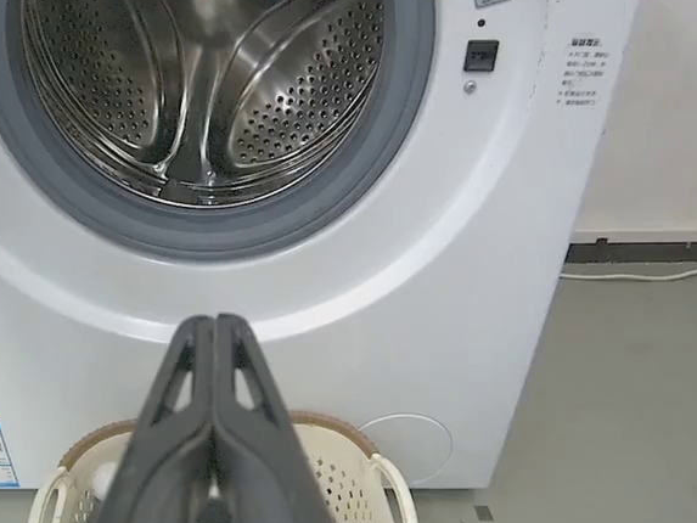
### I need to know if the spot at pixel (471, 454) is closer than 1000 mm to the camera. Yes or no?
Yes.

### Estimate the distance from the camera to the spot at pixel (483, 50). Use a full sentence.
From where the picture was taken, the spot at pixel (483, 50) is about 463 mm away.

### Compare the depth of the spot at pixel (107, 268) and the spot at pixel (650, 16). Which is farther? Use a full sentence.
Between the spot at pixel (107, 268) and the spot at pixel (650, 16), the object deeper in the scene is the spot at pixel (650, 16).

